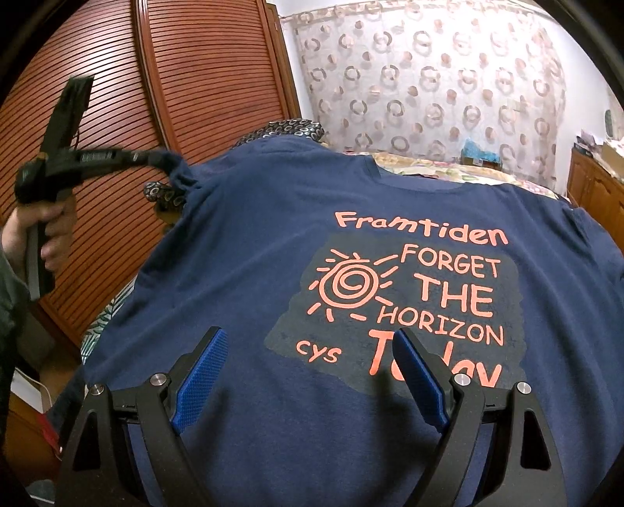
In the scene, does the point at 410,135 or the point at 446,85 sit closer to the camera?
the point at 446,85

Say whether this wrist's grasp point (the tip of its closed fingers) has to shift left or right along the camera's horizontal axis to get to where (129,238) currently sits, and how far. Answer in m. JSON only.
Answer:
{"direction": "left", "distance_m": 0.653}

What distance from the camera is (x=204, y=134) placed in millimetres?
819

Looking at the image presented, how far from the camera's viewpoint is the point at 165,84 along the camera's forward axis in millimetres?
583

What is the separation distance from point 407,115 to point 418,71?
403 millimetres

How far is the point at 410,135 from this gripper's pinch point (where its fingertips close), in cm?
204.9

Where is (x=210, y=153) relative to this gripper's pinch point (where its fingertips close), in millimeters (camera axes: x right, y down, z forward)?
(-417, -509, 742)

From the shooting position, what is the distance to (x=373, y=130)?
71.07 inches

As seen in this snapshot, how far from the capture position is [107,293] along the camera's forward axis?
0.651 meters

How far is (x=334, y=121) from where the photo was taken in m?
1.927

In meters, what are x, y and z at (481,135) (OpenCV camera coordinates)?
(1.281, -0.999, 1.300)

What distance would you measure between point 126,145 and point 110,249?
369 mm

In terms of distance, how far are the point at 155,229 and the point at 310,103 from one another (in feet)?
6.156

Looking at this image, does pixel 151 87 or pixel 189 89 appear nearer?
pixel 151 87

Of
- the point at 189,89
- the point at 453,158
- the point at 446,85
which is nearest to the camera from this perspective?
the point at 189,89

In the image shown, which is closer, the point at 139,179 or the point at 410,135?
the point at 139,179

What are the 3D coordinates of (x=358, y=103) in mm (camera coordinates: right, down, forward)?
(404, -1388, 1699)

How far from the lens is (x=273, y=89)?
3.370 feet

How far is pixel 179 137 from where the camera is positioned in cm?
73.2

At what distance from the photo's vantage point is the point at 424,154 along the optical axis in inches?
66.40

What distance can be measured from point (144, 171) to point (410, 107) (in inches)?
72.32

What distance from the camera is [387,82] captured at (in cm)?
143.9

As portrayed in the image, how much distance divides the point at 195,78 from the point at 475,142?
6.098 feet

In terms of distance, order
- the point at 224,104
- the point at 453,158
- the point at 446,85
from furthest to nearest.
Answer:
the point at 453,158
the point at 446,85
the point at 224,104

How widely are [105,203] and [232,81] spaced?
0.747m

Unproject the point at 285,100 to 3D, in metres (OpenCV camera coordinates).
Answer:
(-0.143, -0.930, 1.116)
